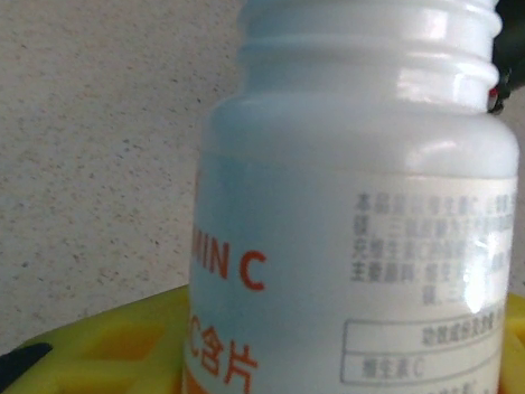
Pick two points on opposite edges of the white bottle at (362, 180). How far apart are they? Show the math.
Real size ~ 4.2 cm
Edges: (199, 169), (514, 192)
Size in pixels = sqrt((514 - 199)**2 + (192 - 169)**2) = 316 px
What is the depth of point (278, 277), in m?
0.049
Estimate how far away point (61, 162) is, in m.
0.318
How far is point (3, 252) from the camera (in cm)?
27.1
